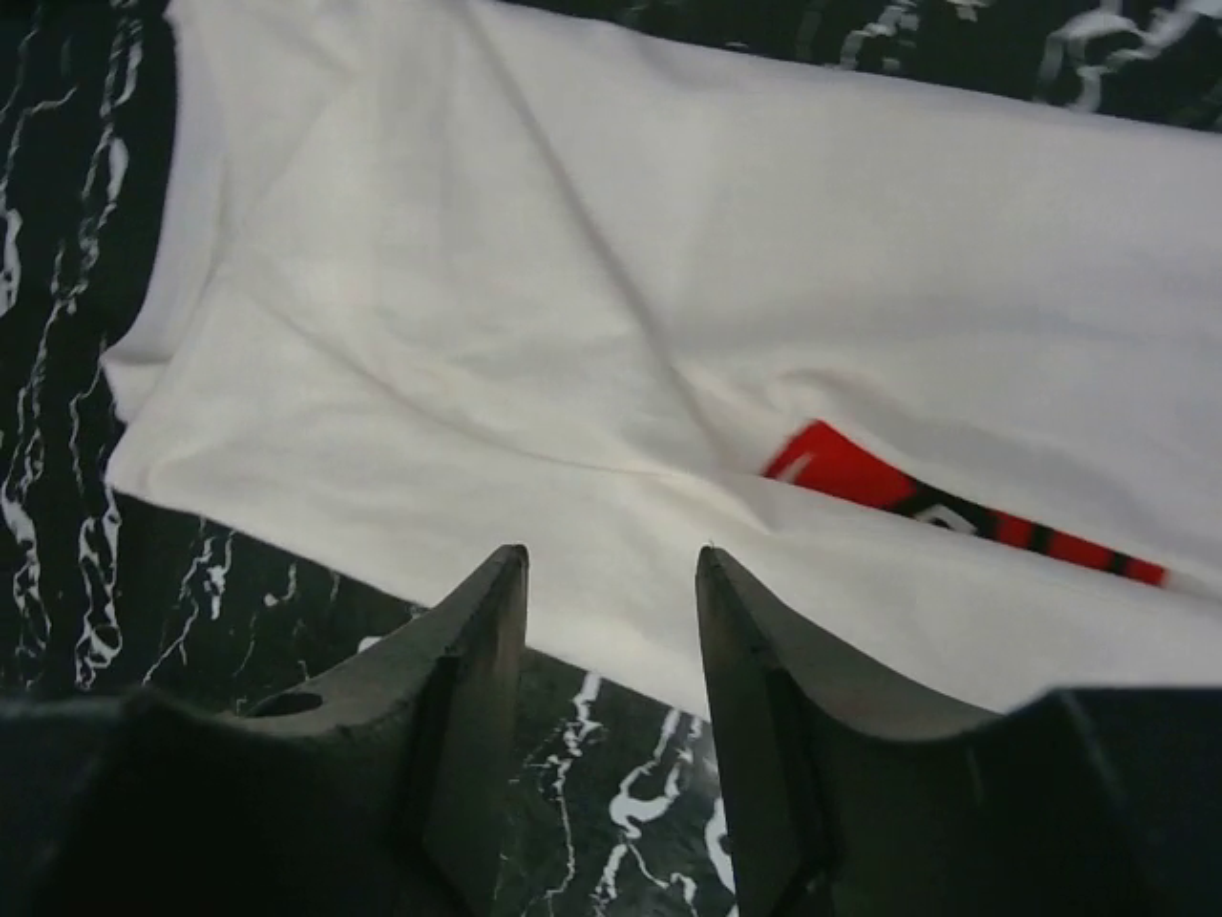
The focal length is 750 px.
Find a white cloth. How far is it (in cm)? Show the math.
Location: (548, 266)
Edges: (635, 686), (753, 59)
Span in the image = sqrt((753 - 635)**2 + (686 - 59)**2) = 638 px
Real span ~ 23.2 cm
Depth = focal length * real span / span in the image = 750 * 23.2 / 638 = 27.3 cm
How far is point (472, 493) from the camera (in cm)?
29.0
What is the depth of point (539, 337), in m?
0.282
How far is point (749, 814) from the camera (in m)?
0.099
